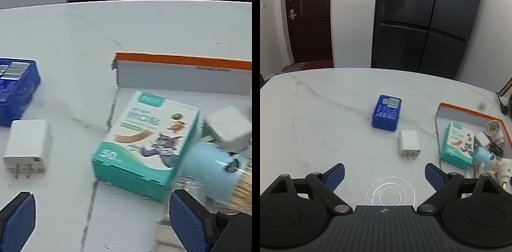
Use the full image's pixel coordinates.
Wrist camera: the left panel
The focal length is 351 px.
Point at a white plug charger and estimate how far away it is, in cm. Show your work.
Position in the image: (27, 148)
Endpoints: (23, 175), (32, 119)
Apparent size = √((32 − 23)² + (175 − 119)²) = 57 px
Actual size ≈ 5.7 cm
Distance from the camera = focal length × actual size / apparent size = 351 × 5.7 / 57 = 35.1 cm
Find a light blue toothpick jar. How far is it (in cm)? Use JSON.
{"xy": [230, 175], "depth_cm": 26.0}
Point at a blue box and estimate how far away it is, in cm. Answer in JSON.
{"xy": [4, 91], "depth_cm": 37.9}
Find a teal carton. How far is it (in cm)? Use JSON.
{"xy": [146, 145], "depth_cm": 30.7}
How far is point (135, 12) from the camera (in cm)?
55.3
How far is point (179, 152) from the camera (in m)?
0.298
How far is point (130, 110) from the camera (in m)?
0.339
